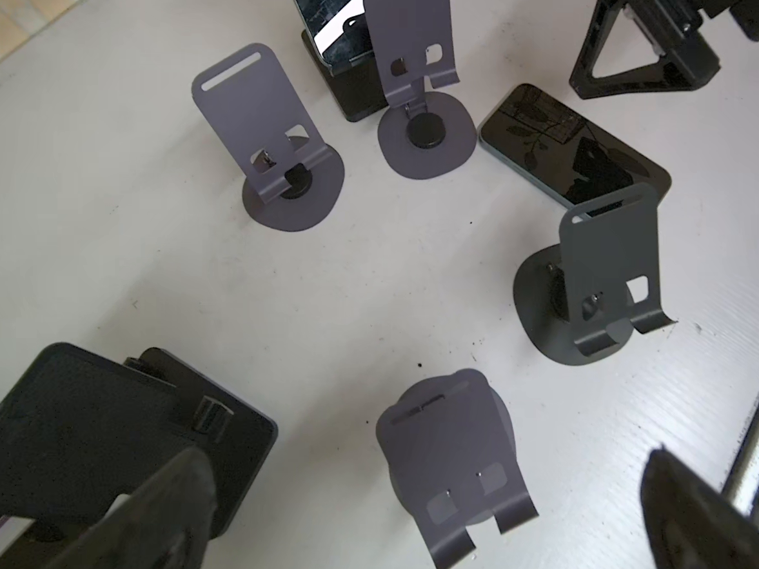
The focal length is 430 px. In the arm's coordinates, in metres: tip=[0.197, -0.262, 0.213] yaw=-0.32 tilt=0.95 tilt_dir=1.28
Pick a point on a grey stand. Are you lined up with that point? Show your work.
Grey stand: at (453, 459)
Going straight down, the gripper lands at: (437, 468)
Offset right in the picture ≈ 0.008 m
Offset up in the picture ≈ 0.004 m
Picture right, in the arm's axes = (cos(yaw), sin(yaw)) = (cos(-0.32), sin(-0.32)) = (0.949, -0.315)
Picture up, in the arm's axes = (-sin(yaw), cos(yaw)) = (0.315, 0.949)
Move = offset right × picture right + offset up × picture up = 0.008 × (0.949, -0.315) + 0.004 × (0.315, 0.949) = (0.009, 0.001) m
New position = tip + move = (0.197, -0.262) + (0.009, 0.001) = (0.206, -0.261) m
Length of the move = √(0.009² + 0.001²) = 0.009 m
Lined up (within 0.02 m)? 0.009 < 0.02, so yes
